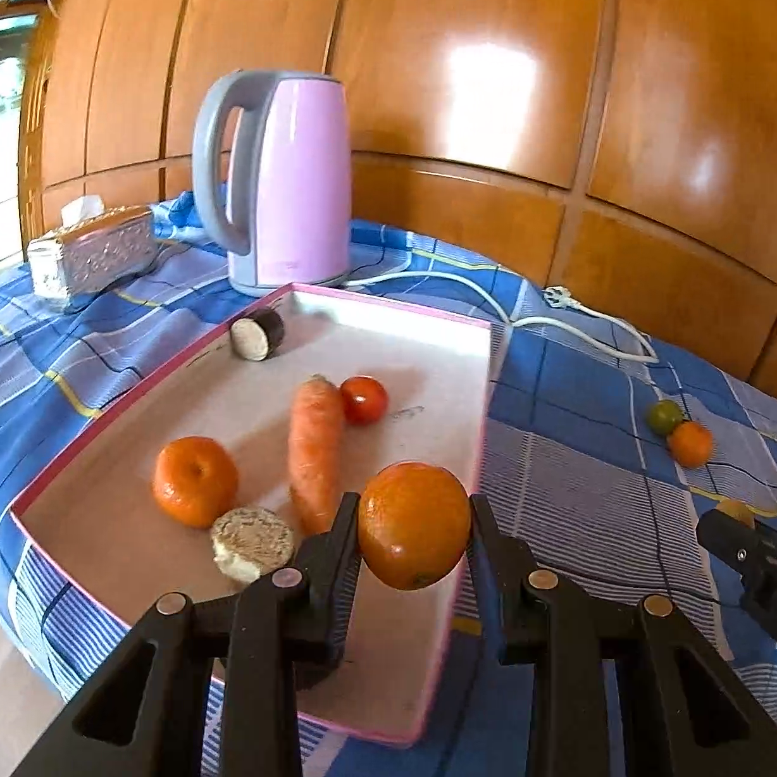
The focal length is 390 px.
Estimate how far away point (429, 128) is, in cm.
44.2
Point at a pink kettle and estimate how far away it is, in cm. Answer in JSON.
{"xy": [283, 182], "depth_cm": 31.5}
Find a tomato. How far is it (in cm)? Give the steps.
Position in the image: (364, 398)
Endpoints: (360, 376), (370, 424)
Apparent size = √((370 - 360)² + (424 - 376)²) = 49 px
Real size ≈ 2.8 cm
Depth = focal length × real size / apparent size = 390 × 2.8 / 49 = 22.3 cm
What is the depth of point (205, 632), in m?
0.062
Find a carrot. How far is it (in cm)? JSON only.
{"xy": [314, 441], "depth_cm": 17.9}
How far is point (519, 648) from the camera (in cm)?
6.3
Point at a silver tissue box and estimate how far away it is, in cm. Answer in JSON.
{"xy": [93, 254], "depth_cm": 32.9}
